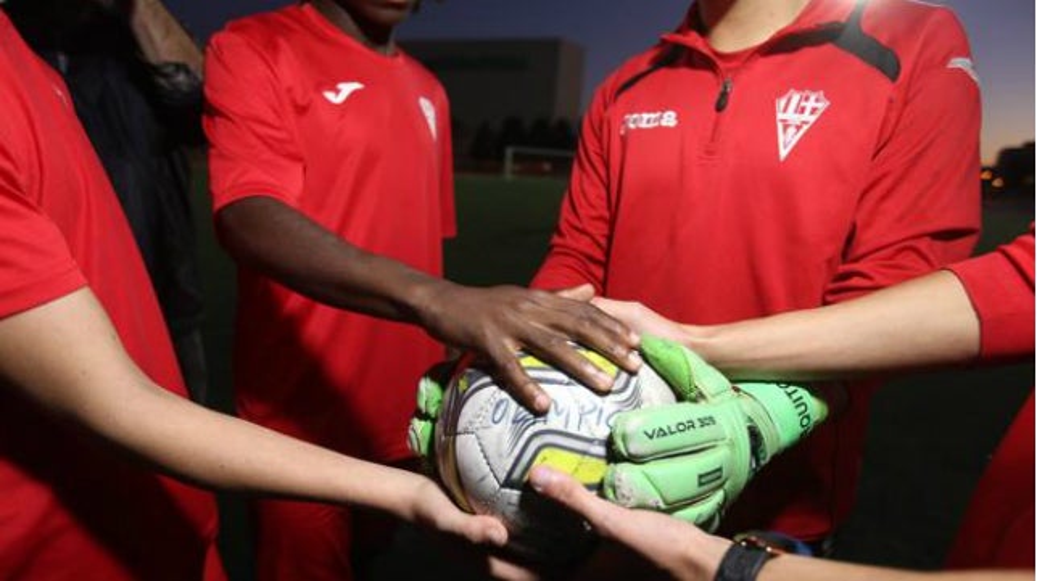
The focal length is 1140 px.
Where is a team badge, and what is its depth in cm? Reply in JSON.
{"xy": [797, 116], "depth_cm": 122.3}
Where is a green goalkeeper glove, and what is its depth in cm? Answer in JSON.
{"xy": [702, 436], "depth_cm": 99.4}
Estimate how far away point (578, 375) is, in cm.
101.8
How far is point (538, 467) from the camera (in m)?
0.98
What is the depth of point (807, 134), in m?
1.21
